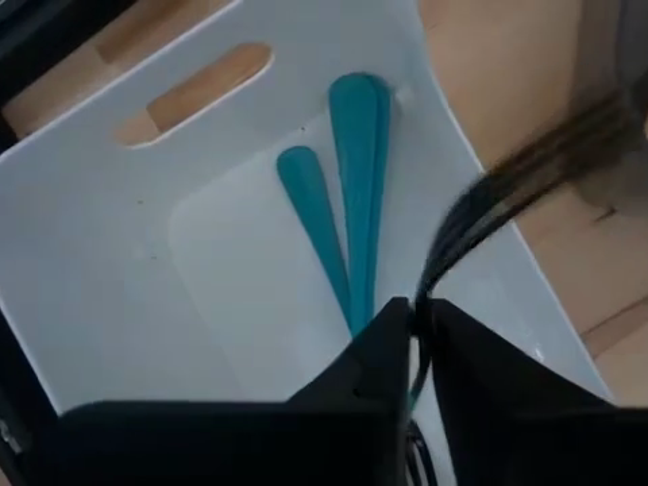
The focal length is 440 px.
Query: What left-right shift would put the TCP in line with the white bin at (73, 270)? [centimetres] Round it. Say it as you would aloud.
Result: left by eleven centimetres
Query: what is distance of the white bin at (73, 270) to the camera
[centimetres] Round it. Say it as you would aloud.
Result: fourteen centimetres
